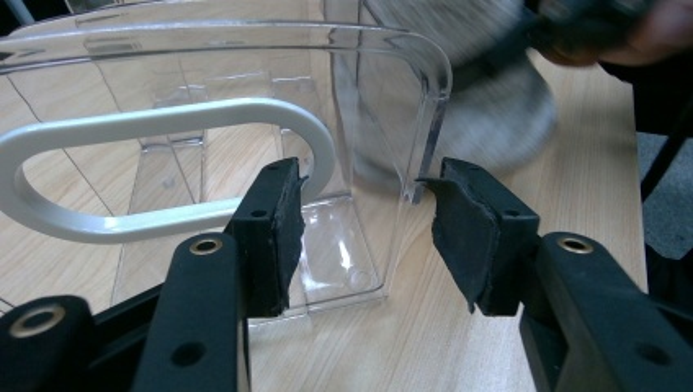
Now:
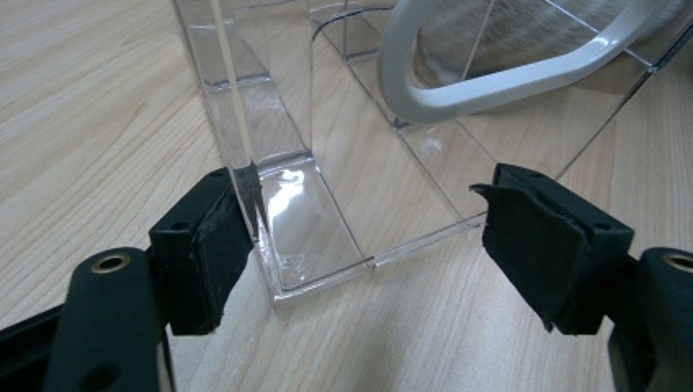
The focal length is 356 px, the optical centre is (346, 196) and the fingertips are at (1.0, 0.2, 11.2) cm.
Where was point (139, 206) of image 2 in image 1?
[51, 282]
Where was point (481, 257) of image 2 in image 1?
[354, 321]
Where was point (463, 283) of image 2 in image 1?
[333, 346]
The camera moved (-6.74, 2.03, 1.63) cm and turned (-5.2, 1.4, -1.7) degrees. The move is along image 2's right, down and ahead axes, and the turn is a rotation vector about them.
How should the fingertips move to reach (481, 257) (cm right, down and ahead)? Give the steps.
In image 1: (354, 321)
Lens distortion: small
With the camera's turn undone = (354, 321) rotated by (5.2, -1.4, 1.7) degrees = (342, 286)
Shift in x = 342 - 481 = -139 px
Pixels from centre = 342 - 346 = -4 px
Depth = (focal length * move right - pixels from centre * move ahead) / shift = (356 * (-6.74) - (-4) * 1.63) / (-139) = (-2399.44 - (-6.52)) / (-139) = -2392.92 / (-139) = 17.2 cm
Right of the camera = (x - centre x) * depth / focal length = (481 - 346) * 17.2 / 356 = 6.5 cm
Down from the camera = (y - centre y) * depth / focal length = (257 - 196) * 17.2 / 356 = 2.9 cm
Offset = (right, down, depth) - fingertips = (6.5, 2.9, 17.2) - (1.0, 0.2, 11.2) = (5.5, 2.7, 6.0) cm
Between the fingers? no
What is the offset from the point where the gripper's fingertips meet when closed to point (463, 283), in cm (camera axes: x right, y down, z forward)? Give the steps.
In image 1: (333, 346)
Lens distortion: small
With the camera's turn undone = (333, 346) rotated by (5.2, -1.4, 1.7) degrees = (321, 309)
Shift in x = 321 - 463 = -142 px
Pixels from centre = 321 - 346 = -25 px
Depth = (focal length * move right - pixels from centre * move ahead) / shift = (356 * (-6.74) - (-25) * 1.63) / (-142) = (-2399.44 - (-40.75)) / (-142) = -2358.69 / (-142) = 16.6 cm
Right of the camera = (x - centre x) * depth / focal length = (463 - 346) * 16.6 / 356 = 5.5 cm
Down from the camera = (y - centre y) * depth / focal length = (283 - 196) * 16.6 / 356 = 4.1 cm
Offset = (right, down, depth) - fingertips = (5.5, 4.1, 16.6) - (1.0, 0.2, 11.2) = (4.5, 3.9, 5.4) cm
Between the fingers? no
